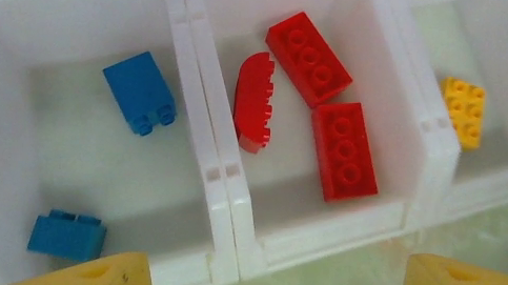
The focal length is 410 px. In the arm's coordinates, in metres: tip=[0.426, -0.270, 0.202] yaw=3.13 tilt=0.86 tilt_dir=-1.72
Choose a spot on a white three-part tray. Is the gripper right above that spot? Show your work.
White three-part tray: pixel (204, 171)
Where the gripper would land: (236, 256)
Gap right in the picture ≈ -0.020 m
Gap up in the picture ≈ 0.039 m
Picture right, in the arm's axes = (cos(yaw), sin(yaw)) = (cos(3.13), sin(3.13)) = (-1.000, 0.012)
Picture up, in the arm's axes = (-sin(yaw), cos(yaw)) = (-0.012, -1.000)
Move = gap right × picture right + gap up × picture up = -0.020 × (-1.000, 0.012) + 0.039 × (-0.012, -1.000) = (0.020, -0.039) m
Goal = tip + move = (0.426, -0.270) + (0.020, -0.039) = (0.446, -0.309) m
Distance to move = √(0.020² + (-0.039)²) = 0.044 m
Lined up (within 0.02 m)? 0.044 ≥ 0.02, so no
